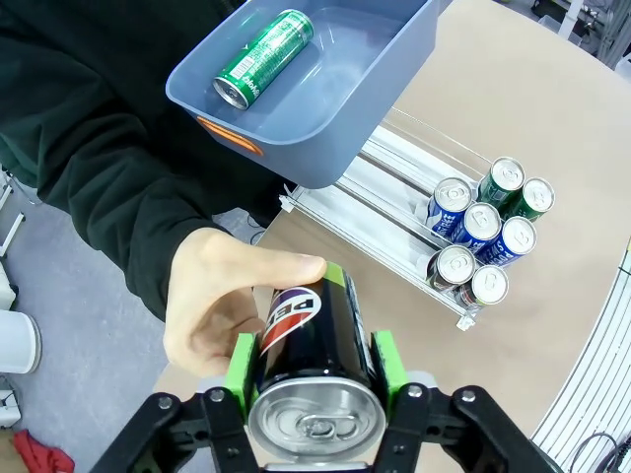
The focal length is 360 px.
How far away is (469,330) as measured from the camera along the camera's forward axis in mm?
527

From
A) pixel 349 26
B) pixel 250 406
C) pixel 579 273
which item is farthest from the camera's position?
pixel 579 273

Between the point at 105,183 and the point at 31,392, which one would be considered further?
the point at 31,392

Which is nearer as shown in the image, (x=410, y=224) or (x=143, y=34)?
(x=143, y=34)

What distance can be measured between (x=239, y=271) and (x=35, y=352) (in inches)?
87.74

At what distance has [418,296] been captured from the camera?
556 mm

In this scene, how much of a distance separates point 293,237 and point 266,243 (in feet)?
0.161

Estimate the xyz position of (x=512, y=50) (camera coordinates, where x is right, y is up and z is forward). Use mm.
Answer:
(443, 429, 644)

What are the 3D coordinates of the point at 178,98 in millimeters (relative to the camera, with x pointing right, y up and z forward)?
(-146, 148, 334)

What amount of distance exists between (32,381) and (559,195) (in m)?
2.663

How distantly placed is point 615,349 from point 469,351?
43.4 centimetres

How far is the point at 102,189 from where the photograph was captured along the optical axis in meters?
0.318

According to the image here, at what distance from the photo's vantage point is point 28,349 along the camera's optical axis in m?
1.515

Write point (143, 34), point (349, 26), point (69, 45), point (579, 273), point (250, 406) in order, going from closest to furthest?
point (250, 406) < point (69, 45) < point (143, 34) < point (349, 26) < point (579, 273)

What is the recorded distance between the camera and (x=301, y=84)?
15.20 inches

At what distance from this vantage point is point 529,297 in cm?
52.1

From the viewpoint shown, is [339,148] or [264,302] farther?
[264,302]

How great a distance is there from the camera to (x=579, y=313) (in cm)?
49.5

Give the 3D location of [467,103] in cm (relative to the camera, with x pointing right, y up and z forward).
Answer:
(29.7, 26.7, 62.6)

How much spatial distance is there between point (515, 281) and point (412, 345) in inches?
8.11

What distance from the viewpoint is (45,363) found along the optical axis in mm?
1593

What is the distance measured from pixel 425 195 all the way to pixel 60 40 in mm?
588

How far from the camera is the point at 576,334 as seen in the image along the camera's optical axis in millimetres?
487
